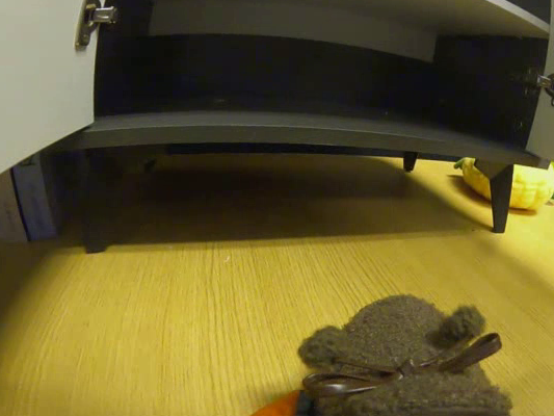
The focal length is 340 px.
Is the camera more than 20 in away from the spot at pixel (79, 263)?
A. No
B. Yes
A

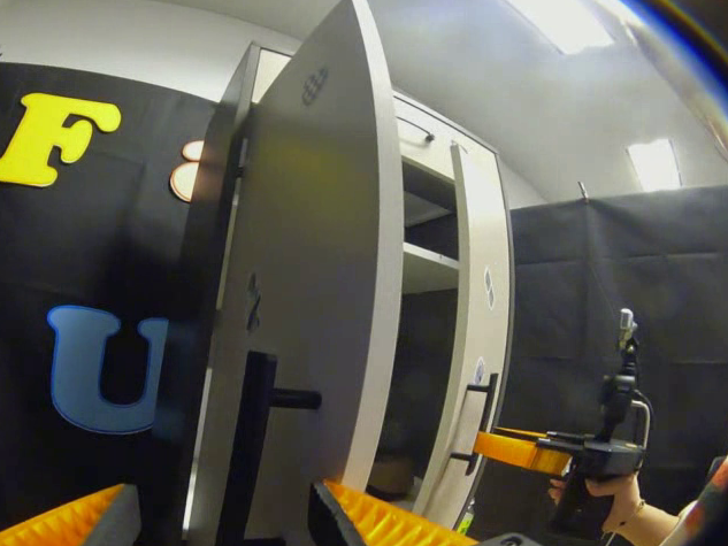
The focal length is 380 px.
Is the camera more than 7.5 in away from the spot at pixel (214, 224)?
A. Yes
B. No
A

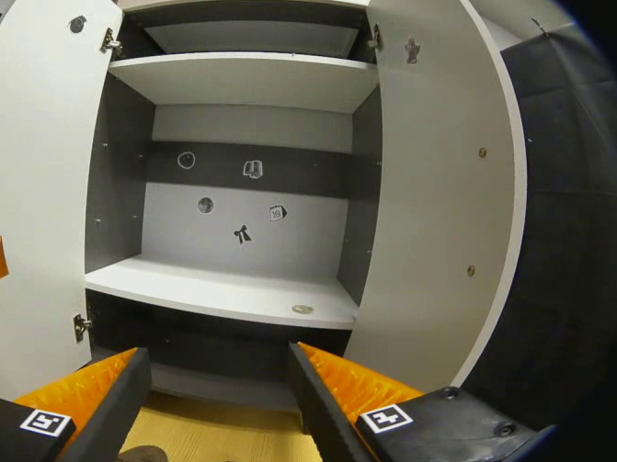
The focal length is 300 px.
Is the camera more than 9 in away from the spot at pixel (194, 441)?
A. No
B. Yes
B

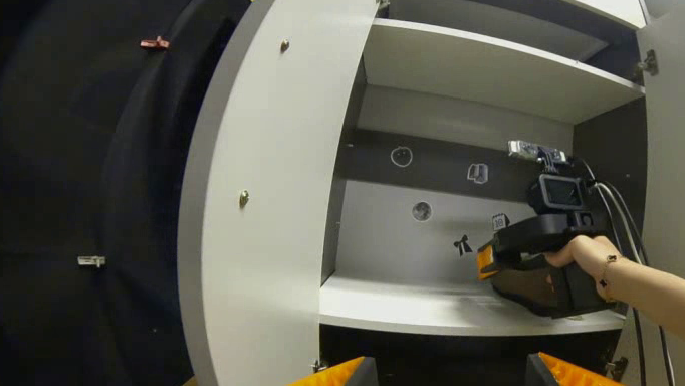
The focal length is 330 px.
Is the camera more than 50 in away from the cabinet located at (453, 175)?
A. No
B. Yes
A

